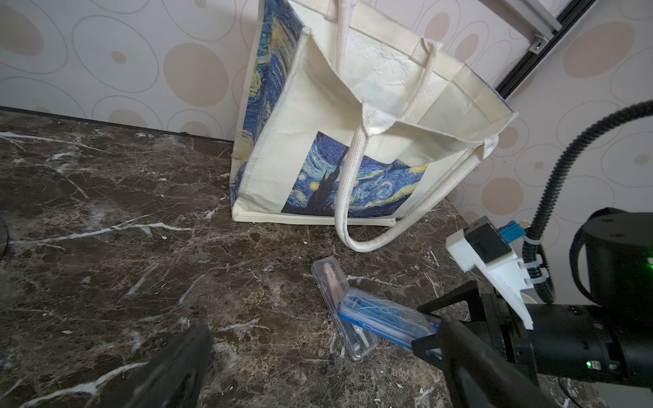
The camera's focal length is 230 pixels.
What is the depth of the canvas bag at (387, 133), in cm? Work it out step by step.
True span ≈ 33.3 cm
Edges: (242, 97), (484, 158)
Apparent span = √((484 - 242)² + (158 - 97)²) = 250 px
Distance = focal length · true span / apparent span = 230 · 33.3 / 250 = 30.6 cm
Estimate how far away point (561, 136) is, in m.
0.565
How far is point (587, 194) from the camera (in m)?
0.523
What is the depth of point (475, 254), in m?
0.213
